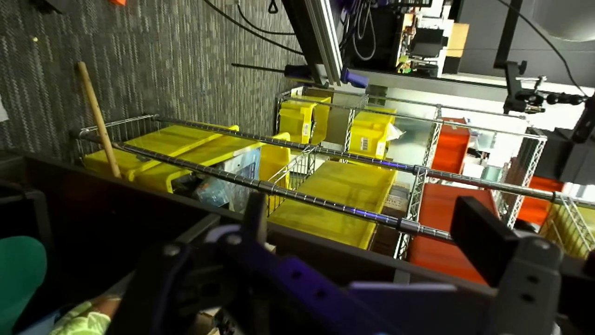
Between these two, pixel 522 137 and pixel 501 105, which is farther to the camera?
pixel 501 105

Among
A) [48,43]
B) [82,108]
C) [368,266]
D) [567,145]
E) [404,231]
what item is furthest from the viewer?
[567,145]

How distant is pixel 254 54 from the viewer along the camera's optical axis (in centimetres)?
221.6

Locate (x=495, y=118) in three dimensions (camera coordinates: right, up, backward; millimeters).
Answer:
(1474, 366, -2549)

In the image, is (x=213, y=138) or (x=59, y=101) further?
(x=213, y=138)

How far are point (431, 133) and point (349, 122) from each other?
576 mm

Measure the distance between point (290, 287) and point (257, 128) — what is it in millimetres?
2411

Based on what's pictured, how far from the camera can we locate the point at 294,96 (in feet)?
9.152

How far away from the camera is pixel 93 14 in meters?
1.156

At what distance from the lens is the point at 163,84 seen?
1.531m

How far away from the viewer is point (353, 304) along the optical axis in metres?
0.076

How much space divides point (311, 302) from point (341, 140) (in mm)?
2647

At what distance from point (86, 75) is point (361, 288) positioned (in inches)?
49.50

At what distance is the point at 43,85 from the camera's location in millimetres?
1068

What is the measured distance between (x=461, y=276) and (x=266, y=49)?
205.0 centimetres

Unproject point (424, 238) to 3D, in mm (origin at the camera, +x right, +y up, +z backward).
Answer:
(291, -164, -788)

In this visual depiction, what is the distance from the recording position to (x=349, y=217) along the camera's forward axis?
0.894 meters

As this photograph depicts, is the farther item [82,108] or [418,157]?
[418,157]

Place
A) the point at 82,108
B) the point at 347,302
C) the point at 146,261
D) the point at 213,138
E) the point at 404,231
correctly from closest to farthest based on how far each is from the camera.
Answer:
the point at 347,302 < the point at 146,261 < the point at 404,231 < the point at 82,108 < the point at 213,138

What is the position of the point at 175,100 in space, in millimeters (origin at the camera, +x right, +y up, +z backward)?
(-582, 319, -1617)

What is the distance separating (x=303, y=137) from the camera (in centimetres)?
267.8

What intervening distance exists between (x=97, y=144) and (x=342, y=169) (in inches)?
36.07

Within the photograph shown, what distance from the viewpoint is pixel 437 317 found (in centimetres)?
8.4
